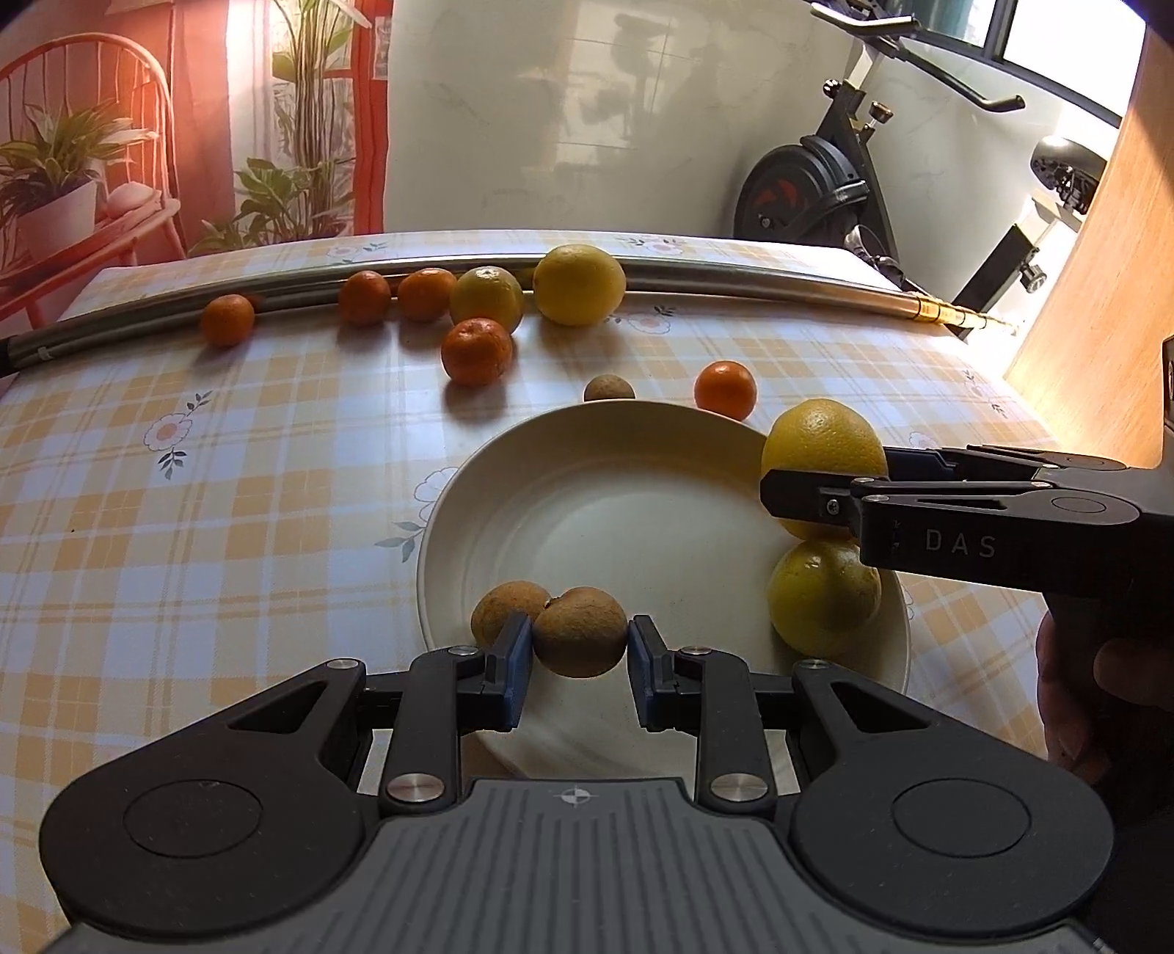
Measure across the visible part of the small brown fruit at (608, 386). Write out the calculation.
Real size ≈ 2.4 cm
Opposite edges: (585, 388), (630, 385)
Size in the image = √((630 − 585)² + (388 − 385)²) = 45 px
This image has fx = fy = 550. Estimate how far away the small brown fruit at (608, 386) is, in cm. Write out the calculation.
Distance = focal length × real size / size in the image = 550 × 2.4 / 45 = 29.3 cm
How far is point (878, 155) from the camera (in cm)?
110.7
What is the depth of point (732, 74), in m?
1.16
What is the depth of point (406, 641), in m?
0.19
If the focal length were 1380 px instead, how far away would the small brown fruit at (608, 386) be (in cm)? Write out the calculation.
Distance = focal length × real size / size in the image = 1380 × 2.4 / 45 = 73.6 cm
